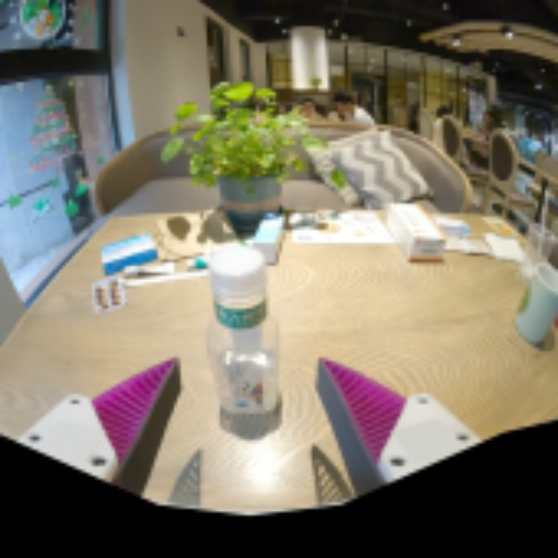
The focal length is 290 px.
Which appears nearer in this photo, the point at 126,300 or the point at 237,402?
the point at 237,402

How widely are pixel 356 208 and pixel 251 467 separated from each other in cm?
117.4

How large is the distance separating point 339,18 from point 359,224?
17.451 ft

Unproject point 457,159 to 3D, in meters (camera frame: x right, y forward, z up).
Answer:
(1.890, 2.331, 1.165)

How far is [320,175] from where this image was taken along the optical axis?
1407 millimetres

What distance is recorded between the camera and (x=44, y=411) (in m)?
0.22

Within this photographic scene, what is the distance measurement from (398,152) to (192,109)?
113.0 cm

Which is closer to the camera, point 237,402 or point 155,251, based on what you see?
point 237,402

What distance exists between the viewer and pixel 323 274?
1.496ft

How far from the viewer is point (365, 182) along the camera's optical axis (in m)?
1.21

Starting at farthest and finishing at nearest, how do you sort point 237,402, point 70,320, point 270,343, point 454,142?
point 454,142 → point 70,320 → point 237,402 → point 270,343

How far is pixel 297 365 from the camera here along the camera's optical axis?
0.31 m

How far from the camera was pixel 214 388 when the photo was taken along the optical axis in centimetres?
28.3

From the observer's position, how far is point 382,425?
9.4cm

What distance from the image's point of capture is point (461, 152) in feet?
7.45

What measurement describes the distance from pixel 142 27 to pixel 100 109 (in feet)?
2.56

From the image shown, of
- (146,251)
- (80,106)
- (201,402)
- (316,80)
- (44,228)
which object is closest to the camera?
(201,402)

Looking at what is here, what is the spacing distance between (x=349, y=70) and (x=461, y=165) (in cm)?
392.5

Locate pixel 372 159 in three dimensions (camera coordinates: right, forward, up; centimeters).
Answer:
(45.6, 122.7, 55.4)

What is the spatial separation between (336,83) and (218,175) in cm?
599.5

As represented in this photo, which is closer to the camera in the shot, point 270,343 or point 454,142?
point 270,343

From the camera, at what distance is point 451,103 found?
4.59m

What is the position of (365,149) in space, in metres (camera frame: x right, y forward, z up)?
(0.439, 1.255, 0.619)
